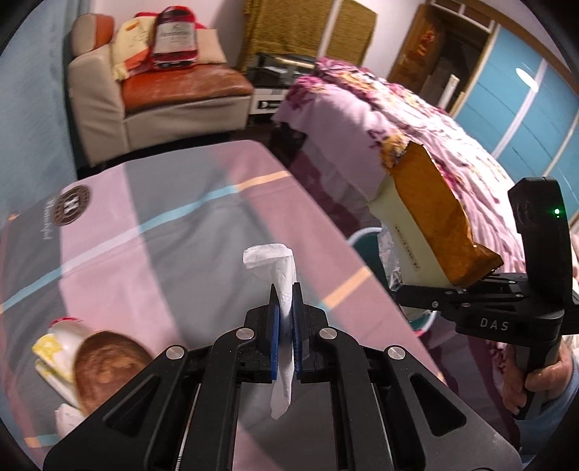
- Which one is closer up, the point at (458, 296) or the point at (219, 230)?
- The point at (458, 296)
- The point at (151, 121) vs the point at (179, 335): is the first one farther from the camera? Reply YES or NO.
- YES
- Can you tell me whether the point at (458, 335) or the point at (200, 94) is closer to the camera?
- The point at (458, 335)
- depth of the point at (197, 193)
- Roughly 30.0 cm
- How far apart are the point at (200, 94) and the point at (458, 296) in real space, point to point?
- Roughly 109.6 cm
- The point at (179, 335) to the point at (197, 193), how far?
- Roughly 19.5 cm
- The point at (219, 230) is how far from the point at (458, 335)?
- Roughly 63.4 cm
